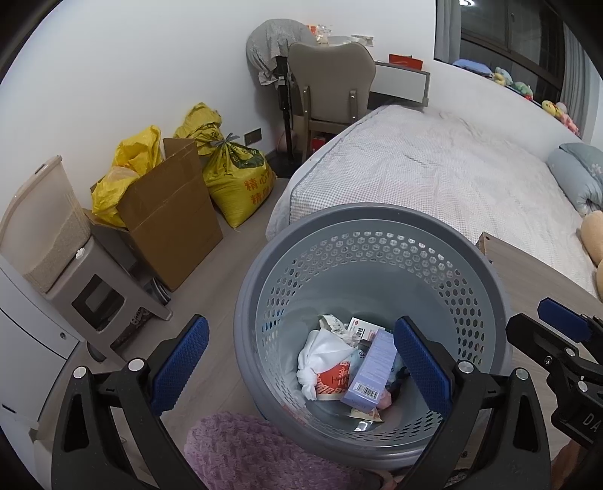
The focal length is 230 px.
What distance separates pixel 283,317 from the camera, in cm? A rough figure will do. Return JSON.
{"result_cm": 27}
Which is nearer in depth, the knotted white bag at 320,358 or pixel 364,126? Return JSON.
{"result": "knotted white bag at 320,358"}
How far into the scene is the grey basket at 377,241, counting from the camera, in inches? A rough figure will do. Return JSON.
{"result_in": 11}
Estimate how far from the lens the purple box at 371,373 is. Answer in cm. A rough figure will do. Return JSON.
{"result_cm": 27}
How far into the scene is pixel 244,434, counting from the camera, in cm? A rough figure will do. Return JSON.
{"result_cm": 28}
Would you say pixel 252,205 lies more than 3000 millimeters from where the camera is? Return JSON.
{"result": false}
